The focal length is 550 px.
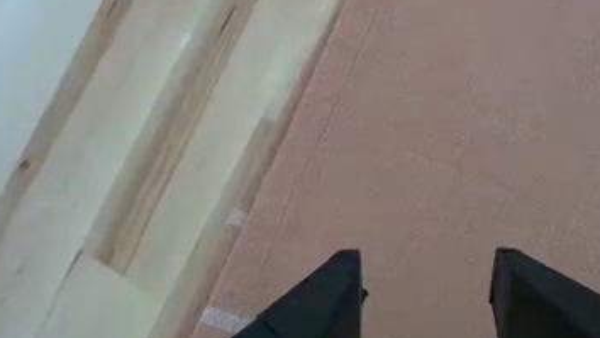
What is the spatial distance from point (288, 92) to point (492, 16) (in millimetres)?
82

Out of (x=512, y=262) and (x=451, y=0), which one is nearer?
(x=512, y=262)

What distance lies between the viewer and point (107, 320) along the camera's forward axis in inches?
8.90

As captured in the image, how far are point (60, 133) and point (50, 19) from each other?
0.050m

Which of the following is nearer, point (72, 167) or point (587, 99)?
point (587, 99)

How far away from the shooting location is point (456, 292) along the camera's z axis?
0.191 metres

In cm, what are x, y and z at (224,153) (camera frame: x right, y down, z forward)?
(-2.9, -0.6, 22.1)

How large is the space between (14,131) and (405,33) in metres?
0.170

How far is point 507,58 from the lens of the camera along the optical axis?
19.5 centimetres

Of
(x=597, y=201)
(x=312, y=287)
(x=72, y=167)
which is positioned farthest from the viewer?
(x=72, y=167)

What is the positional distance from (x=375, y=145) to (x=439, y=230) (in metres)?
0.039

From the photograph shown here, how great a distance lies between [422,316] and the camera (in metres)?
0.193

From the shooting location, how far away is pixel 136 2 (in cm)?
23.9

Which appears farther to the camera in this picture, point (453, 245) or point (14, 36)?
point (14, 36)

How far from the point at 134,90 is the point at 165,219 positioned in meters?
0.055

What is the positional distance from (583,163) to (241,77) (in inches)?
5.24

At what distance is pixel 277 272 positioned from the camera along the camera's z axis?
8.25 inches

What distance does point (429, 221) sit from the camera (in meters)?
0.196

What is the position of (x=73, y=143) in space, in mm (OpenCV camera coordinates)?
(-93, -10, 239)

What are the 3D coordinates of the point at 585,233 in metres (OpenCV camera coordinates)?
(0.100, 0.023, 0.181)

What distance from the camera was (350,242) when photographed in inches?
8.00

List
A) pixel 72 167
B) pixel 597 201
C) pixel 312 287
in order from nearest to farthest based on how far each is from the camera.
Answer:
1. pixel 312 287
2. pixel 597 201
3. pixel 72 167

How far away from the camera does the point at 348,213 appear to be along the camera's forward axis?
0.205m
